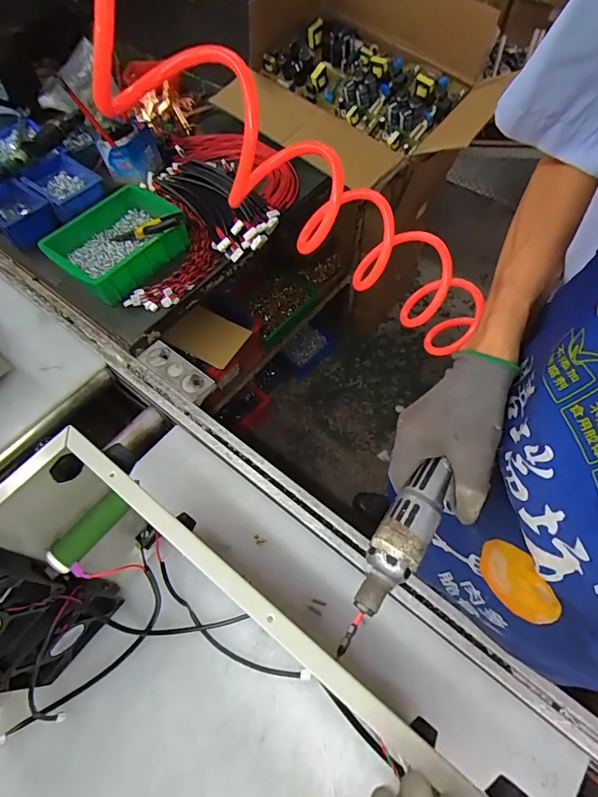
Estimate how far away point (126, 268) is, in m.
0.833
